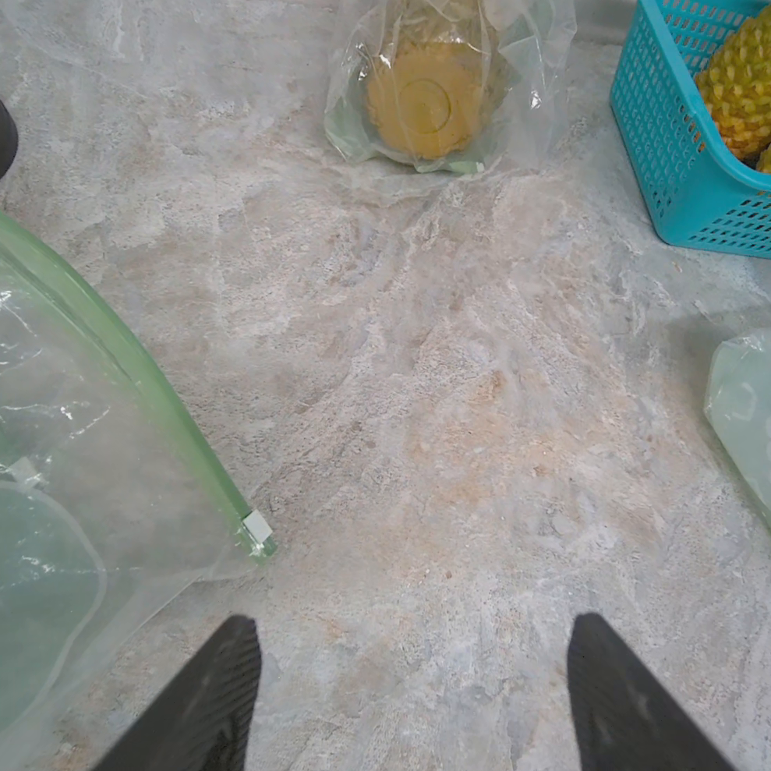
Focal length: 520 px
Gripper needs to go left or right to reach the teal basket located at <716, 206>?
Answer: Right, no doubt.
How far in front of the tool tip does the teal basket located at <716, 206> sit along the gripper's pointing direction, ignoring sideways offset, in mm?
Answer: Approx. 339 millimetres.
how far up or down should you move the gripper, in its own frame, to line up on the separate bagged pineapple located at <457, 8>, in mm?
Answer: Shift 111 millimetres up.
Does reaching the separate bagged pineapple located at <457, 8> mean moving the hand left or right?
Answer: Confirmed: right.
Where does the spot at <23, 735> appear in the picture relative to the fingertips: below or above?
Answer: In the picture, the spot at <23, 735> is below the fingertips.
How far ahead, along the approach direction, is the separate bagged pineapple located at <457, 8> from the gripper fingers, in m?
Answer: 0.318 metres or so.
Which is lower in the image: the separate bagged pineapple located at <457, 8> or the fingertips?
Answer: In the image, the fingertips appear lower than the separate bagged pineapple located at <457, 8>.
